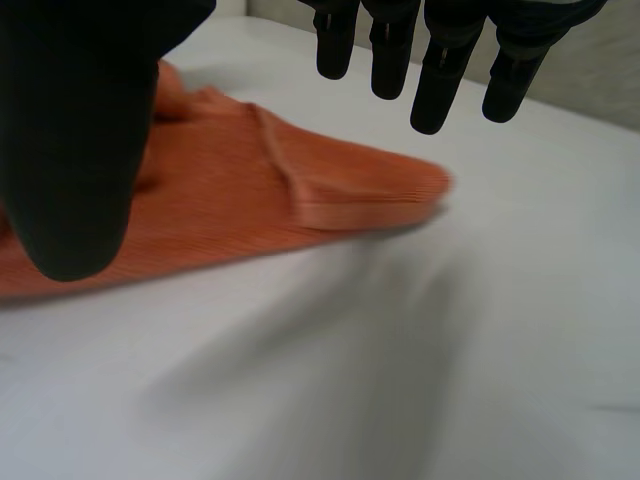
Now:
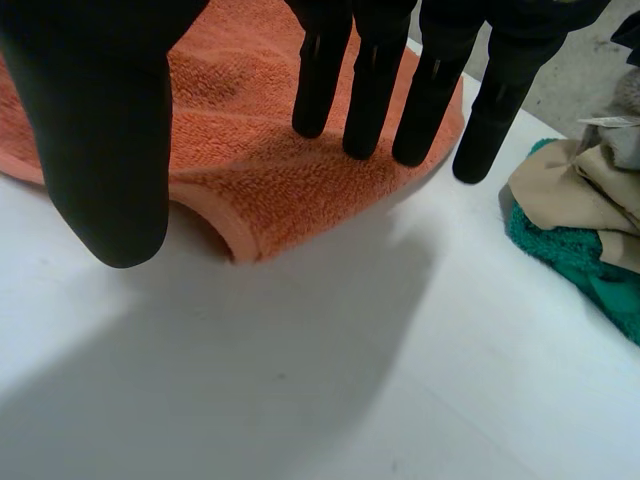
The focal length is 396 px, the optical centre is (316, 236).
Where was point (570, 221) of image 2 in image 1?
out of view
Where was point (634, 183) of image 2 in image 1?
out of view
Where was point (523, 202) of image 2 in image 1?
out of view
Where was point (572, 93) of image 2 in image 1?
out of view
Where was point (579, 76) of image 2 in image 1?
out of view
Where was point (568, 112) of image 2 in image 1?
out of view
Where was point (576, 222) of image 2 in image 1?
out of view
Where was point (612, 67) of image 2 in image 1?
out of view
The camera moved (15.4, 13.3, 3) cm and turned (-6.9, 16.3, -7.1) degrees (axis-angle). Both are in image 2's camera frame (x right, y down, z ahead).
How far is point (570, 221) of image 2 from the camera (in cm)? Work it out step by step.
In image 1: out of view, so can't triangulate
Depth by eye ≈ 21.9 cm
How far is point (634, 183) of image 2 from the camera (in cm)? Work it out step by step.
In image 1: out of view, so can't triangulate
Depth by eye ≈ 20.1 cm
